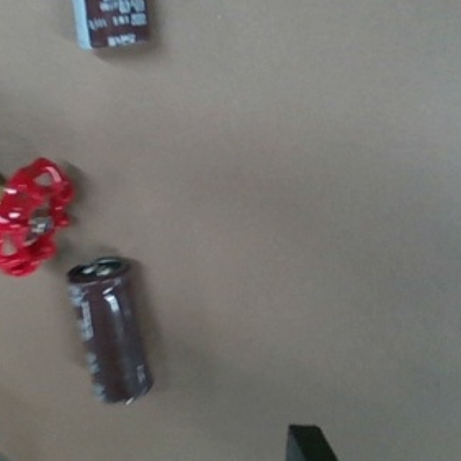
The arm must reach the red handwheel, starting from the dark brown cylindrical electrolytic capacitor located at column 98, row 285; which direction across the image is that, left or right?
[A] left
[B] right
A
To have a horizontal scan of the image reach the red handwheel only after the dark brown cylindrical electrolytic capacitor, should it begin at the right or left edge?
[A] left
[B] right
B
